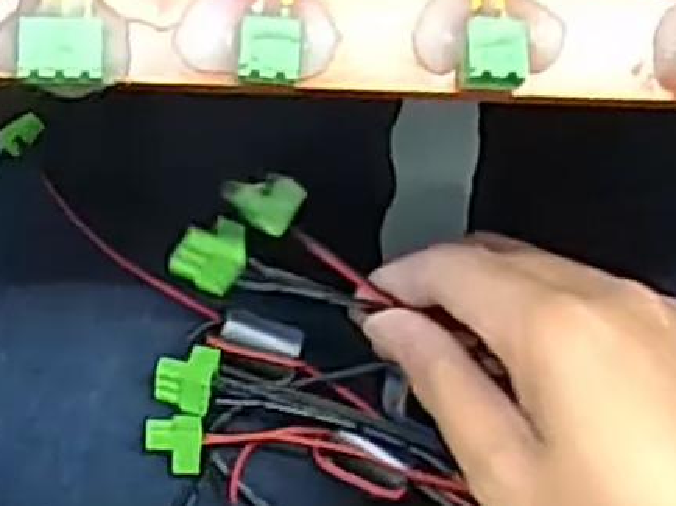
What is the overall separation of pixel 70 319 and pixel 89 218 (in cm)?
3.5

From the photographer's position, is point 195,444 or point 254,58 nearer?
point 254,58

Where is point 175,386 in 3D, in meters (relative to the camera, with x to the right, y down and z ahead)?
(-0.052, 0.043, 0.380)

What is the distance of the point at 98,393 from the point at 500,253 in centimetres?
13.6

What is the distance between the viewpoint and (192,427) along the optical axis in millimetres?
381

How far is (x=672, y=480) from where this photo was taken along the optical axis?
305 millimetres

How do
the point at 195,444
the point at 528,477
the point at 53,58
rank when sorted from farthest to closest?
1. the point at 195,444
2. the point at 528,477
3. the point at 53,58

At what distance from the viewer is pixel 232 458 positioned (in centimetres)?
39.1

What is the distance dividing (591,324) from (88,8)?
0.156 m

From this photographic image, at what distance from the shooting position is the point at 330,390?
1.326 feet

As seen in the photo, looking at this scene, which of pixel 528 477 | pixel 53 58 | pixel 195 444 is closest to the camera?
pixel 53 58

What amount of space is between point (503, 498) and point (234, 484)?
0.100 metres

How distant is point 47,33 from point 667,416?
182mm

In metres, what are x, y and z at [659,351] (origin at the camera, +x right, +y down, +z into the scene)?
(0.083, 0.025, 0.322)

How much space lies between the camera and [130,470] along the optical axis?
14.96 inches

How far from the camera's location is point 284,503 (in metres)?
0.403

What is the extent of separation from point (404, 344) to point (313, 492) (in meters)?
0.077

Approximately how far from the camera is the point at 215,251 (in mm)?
345

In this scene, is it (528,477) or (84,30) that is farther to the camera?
(528,477)

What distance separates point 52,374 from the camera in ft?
1.266

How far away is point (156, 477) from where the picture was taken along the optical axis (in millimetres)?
380

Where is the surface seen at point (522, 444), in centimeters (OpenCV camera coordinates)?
(4.8, 5.1, 32.6)

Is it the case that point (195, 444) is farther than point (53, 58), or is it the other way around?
point (195, 444)
